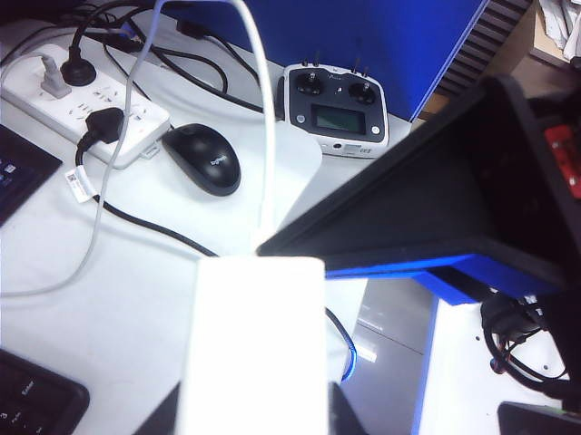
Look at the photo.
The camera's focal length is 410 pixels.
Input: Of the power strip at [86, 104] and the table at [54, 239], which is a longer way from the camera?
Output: power strip
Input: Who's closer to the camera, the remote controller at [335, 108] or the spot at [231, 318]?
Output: spot at [231, 318]
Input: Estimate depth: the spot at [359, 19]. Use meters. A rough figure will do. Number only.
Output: 0.63
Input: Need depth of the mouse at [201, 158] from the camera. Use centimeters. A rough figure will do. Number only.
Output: 46
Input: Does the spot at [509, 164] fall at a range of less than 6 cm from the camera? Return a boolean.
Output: false
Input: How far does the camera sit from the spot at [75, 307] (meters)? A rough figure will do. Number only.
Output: 0.38
